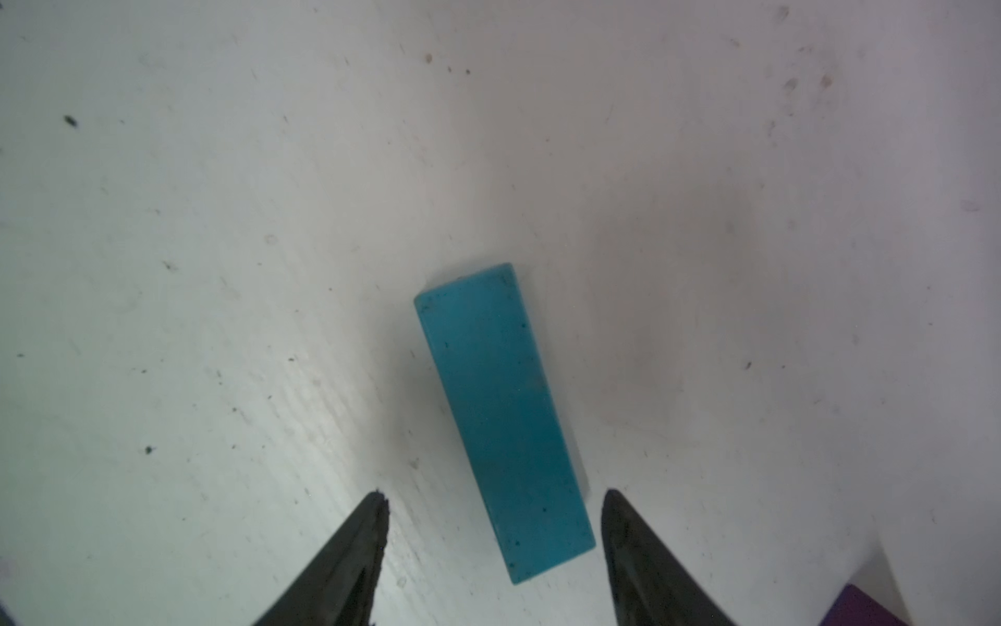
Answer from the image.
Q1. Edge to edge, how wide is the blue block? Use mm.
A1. approximately 29 mm

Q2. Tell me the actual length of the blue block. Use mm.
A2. approximately 91 mm

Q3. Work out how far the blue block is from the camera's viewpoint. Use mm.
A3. approximately 98 mm

